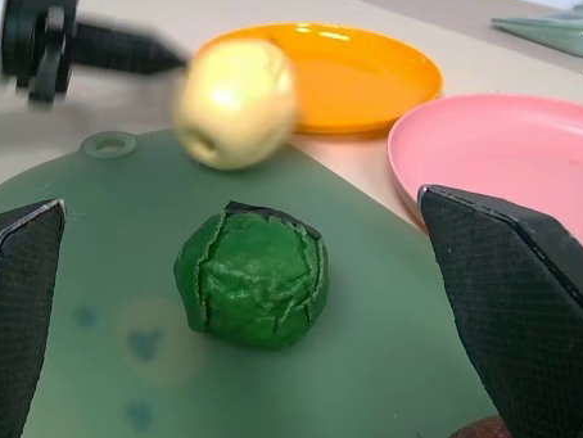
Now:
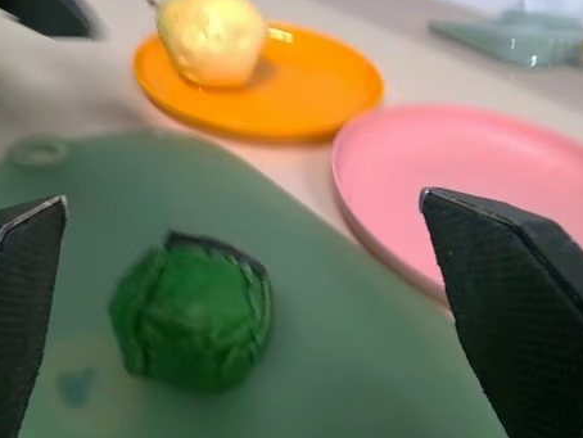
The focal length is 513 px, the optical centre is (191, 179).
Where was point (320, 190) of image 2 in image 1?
[377, 176]
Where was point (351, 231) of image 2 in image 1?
[408, 212]
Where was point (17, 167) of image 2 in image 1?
[88, 159]
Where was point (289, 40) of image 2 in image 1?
[345, 40]
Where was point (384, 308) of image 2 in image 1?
[442, 282]
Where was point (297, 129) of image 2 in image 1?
[353, 120]
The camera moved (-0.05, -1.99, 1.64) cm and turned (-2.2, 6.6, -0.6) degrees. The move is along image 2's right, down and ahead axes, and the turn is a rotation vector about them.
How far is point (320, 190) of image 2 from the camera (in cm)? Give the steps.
In image 1: (377, 176)
Lens distortion: small
Without the rotation = (377, 176) rotated by (2.2, -6.6, 0.6) degrees = (313, 158)
Shift in y = 158 − 190 = -32 px
Pixels from centre = 158 − 179 = -21 px
Depth = (focal length × move down − pixels from centre × move ahead) ÷ shift = (513 × (-1.99) − (-21) × 1.64) ÷ (-32) = (-1020.87 − (-34.44)) ÷ (-32) = -986.43 ÷ (-32) = 30.8 cm
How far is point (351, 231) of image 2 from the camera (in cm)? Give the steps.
In image 1: (408, 212)
Lens distortion: small
Without the rotation = (408, 212) rotated by (2.2, -6.6, 0.6) degrees = (341, 193)
Shift in y = 193 − 231 = -38 px
Pixels from centre = 193 − 179 = 14 px
Depth = (focal length × move down − pixels from centre × move ahead) ÷ shift = (513 × (-1.99) − 14 × 1.64) ÷ (-38) = (-1020.87 − 22.96) ÷ (-38) = -1043.83 ÷ (-38) = 27.5 cm
